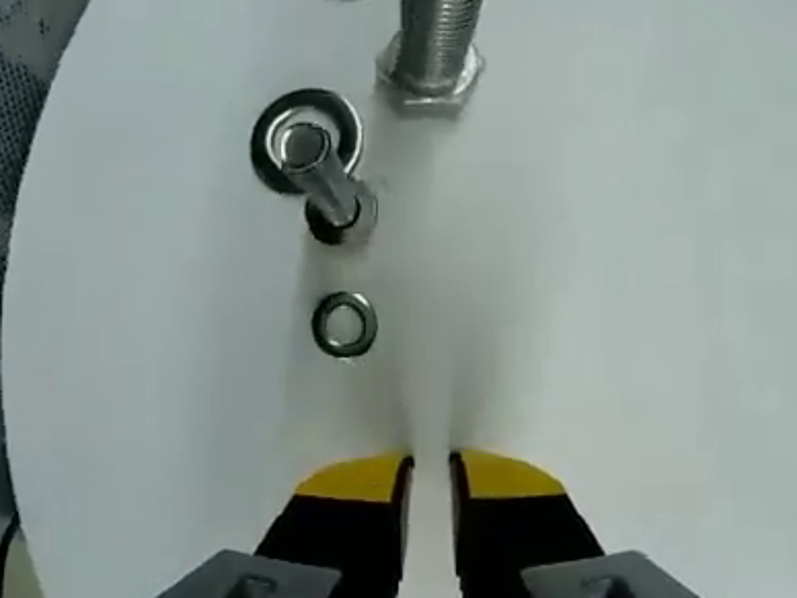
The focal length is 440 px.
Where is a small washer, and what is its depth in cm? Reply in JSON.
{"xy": [346, 325], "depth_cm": 12.4}
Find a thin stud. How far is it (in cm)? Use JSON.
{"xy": [323, 179], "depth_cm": 7.5}
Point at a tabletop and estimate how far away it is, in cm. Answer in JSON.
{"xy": [691, 222], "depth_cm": 13.2}
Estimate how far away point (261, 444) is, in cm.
12.0
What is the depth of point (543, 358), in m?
0.126
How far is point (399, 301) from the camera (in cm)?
12.5
